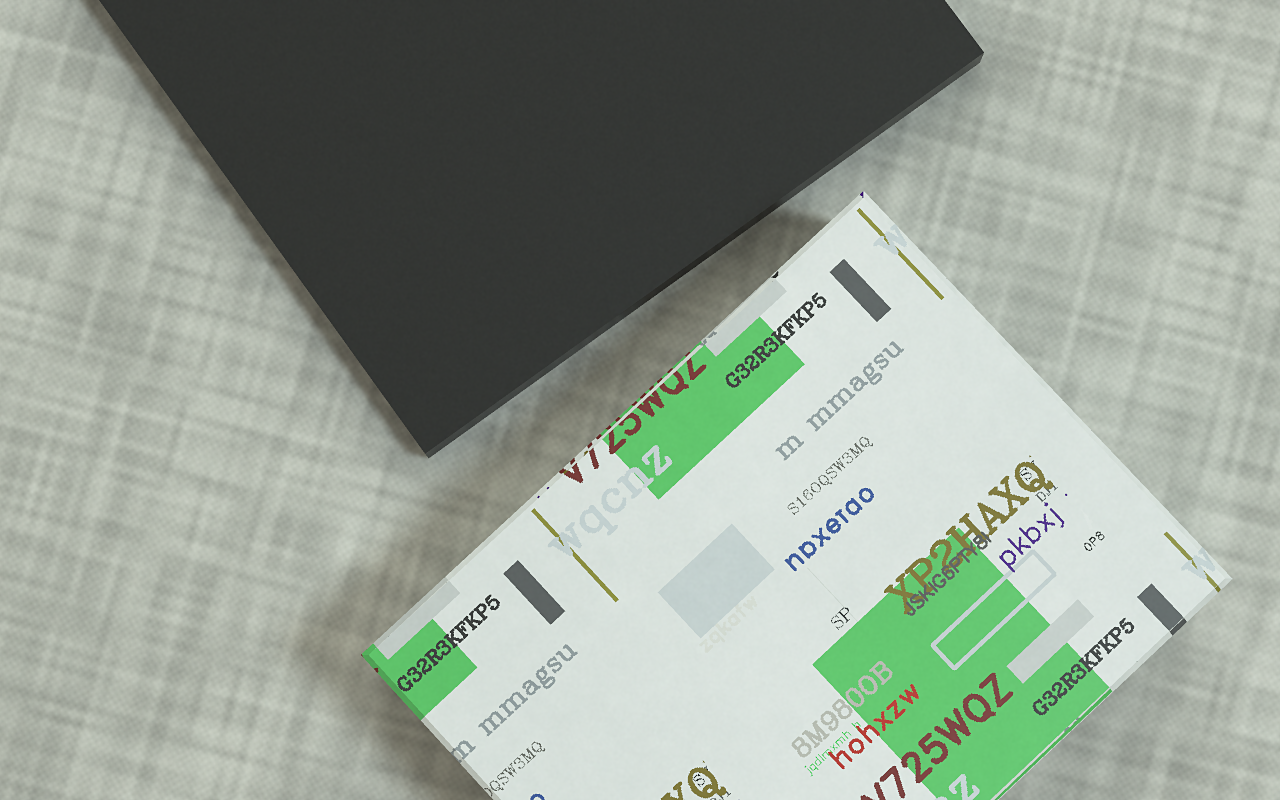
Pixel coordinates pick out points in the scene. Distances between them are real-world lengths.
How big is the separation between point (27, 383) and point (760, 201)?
109 mm

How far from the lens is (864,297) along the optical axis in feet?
1.448

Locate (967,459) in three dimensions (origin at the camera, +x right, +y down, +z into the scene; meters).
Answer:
(0.044, 0.008, 0.439)

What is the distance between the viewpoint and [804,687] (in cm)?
43.6

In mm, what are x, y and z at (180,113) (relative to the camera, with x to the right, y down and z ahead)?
(-66, -41, 470)

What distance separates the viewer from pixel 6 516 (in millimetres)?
470

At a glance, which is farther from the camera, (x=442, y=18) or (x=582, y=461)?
(x=442, y=18)

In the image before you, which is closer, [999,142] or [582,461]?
[582,461]

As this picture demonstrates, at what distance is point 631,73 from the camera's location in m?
0.470

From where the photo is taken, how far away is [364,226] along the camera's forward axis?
468 mm

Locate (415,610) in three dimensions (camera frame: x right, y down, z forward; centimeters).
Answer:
(-3.0, 2.8, 43.8)

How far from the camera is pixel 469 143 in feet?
1.538

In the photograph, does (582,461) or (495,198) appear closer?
(582,461)

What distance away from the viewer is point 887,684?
43.5cm

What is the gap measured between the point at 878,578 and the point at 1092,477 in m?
0.032

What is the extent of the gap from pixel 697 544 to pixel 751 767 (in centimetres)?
3.1

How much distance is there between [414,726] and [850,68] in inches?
4.46

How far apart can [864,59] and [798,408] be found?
5.9cm

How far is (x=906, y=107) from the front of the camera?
46.8 centimetres

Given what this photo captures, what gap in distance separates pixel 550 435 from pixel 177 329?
0.056 metres

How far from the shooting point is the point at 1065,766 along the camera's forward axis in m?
0.464
